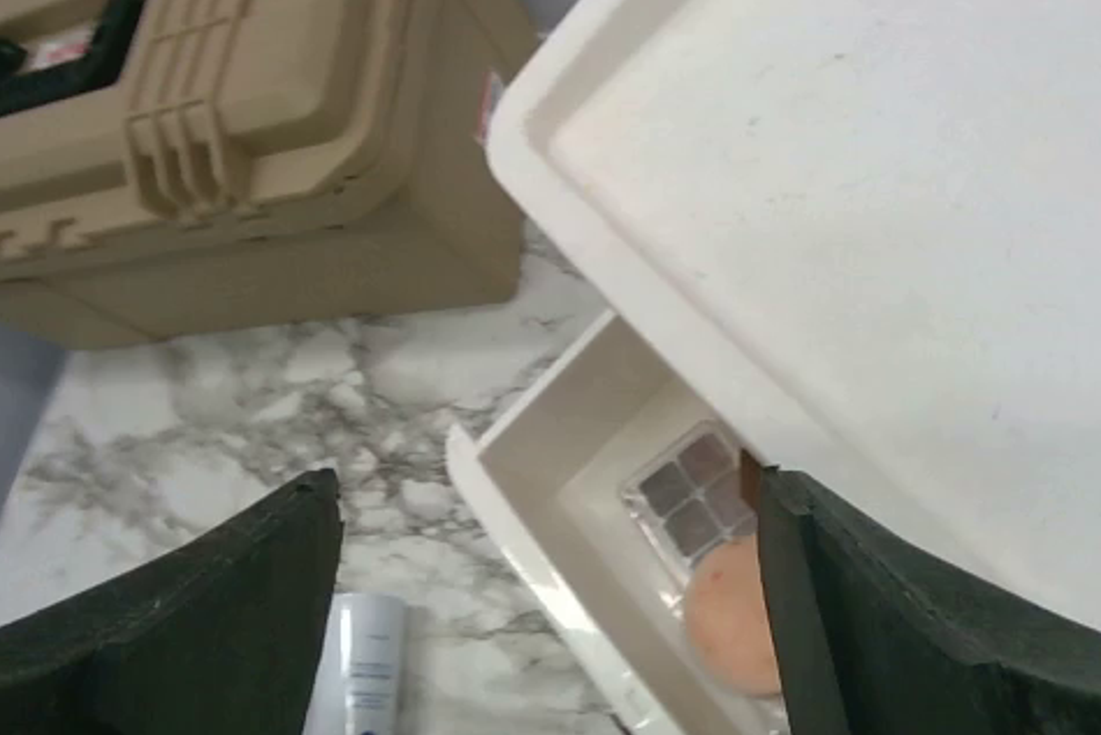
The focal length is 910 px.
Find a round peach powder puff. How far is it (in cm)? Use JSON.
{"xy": [726, 617], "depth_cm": 33.8}
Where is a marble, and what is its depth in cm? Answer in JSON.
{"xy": [163, 437], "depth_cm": 66.2}
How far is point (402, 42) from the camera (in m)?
0.44
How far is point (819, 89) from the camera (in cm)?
25.2
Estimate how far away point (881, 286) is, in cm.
22.3
